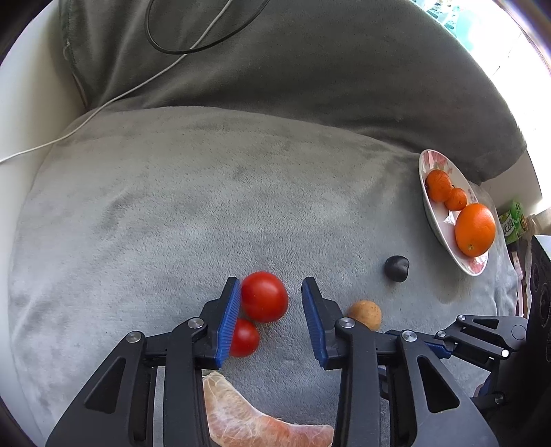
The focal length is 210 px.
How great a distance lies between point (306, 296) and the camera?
104mm

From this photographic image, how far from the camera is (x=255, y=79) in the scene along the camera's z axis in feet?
0.620

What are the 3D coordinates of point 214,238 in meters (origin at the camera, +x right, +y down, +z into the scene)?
(-0.040, 0.007, 0.146)

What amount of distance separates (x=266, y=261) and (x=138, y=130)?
17.7cm

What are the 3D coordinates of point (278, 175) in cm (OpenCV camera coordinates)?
(0.6, -4.5, 17.6)

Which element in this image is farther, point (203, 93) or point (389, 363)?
point (203, 93)

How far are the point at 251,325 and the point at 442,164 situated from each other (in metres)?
0.322

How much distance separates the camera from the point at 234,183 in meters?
0.164

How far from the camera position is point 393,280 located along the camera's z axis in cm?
15.8

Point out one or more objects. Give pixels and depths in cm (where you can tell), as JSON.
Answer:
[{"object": "big tomato", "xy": [264, 296], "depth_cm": 11.8}, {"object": "white cord", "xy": [136, 88]}, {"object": "small tomato", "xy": [245, 337], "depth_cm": 11.2}, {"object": "soft gray blanket", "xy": [207, 206], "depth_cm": 15.3}]

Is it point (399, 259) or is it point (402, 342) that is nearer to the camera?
point (402, 342)

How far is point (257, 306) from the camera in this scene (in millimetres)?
118

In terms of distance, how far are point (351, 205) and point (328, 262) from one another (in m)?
0.060

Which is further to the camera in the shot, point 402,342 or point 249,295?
point 249,295

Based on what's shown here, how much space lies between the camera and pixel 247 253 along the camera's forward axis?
0.147 meters

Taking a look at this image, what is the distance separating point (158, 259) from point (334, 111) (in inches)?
10.11

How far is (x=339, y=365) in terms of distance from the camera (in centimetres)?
6.5

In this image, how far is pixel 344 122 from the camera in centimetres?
24.5
